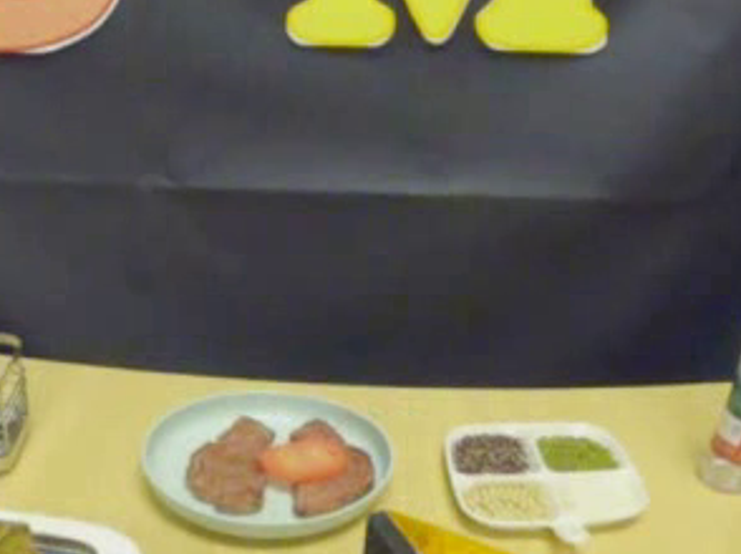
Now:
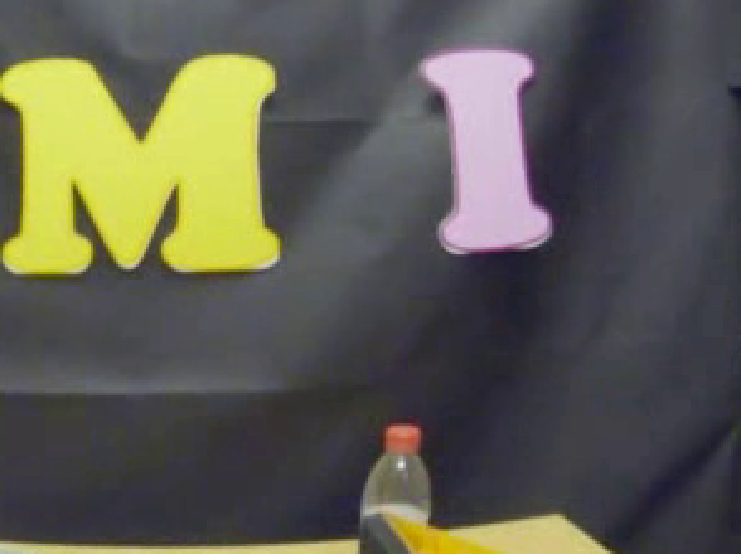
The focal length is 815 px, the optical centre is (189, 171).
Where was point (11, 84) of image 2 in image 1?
out of view
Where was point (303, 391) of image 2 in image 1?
[620, 202]
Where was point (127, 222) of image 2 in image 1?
out of view
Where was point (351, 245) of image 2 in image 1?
[682, 36]
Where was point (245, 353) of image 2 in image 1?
[559, 154]
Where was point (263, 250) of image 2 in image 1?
[589, 31]
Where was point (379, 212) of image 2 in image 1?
[712, 2]
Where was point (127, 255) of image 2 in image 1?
[435, 27]
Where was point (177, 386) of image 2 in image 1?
[489, 192]
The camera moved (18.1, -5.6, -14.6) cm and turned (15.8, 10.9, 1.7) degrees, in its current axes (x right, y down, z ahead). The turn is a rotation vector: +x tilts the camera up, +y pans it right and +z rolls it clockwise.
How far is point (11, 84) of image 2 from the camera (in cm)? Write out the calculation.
In image 1: out of view, so can't triangulate
Depth ≈ 103.3 cm
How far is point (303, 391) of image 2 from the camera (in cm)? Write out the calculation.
In image 1: (620, 202)
Lens distortion: too large to triangulate
Depth ≈ 100.0 cm
